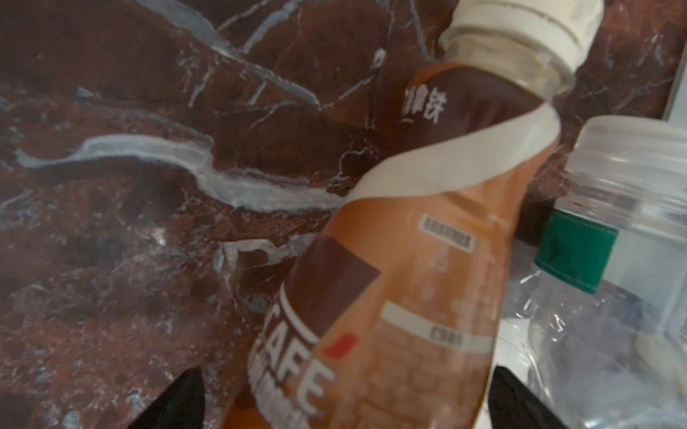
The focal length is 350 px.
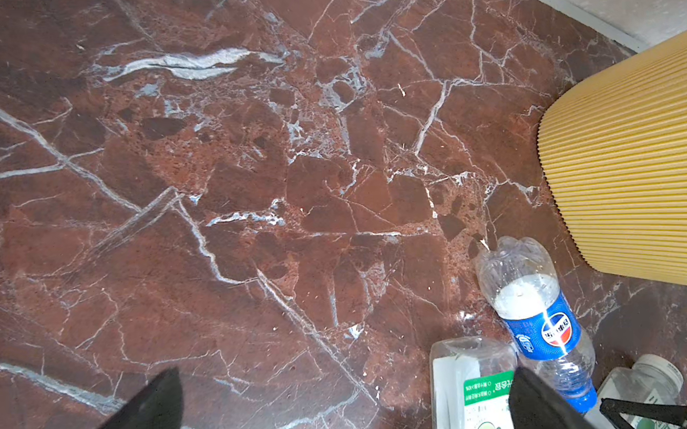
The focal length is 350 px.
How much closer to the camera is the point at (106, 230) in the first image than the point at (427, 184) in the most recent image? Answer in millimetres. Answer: 226 millimeters
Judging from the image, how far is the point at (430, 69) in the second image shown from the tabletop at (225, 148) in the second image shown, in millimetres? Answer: 207 millimeters
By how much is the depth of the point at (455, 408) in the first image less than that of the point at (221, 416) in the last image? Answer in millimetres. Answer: 178 millimeters
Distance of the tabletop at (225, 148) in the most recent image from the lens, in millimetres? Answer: 259 millimeters
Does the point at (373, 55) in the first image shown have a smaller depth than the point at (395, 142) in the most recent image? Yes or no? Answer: yes
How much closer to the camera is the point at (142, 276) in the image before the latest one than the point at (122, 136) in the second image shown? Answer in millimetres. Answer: 126 millimeters
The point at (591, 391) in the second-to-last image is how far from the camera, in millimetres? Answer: 93 millimeters
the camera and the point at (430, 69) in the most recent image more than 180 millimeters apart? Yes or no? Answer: yes
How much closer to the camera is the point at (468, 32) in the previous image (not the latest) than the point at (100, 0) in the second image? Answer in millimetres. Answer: 153 millimeters
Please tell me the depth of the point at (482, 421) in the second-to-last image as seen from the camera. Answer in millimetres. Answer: 152 millimeters
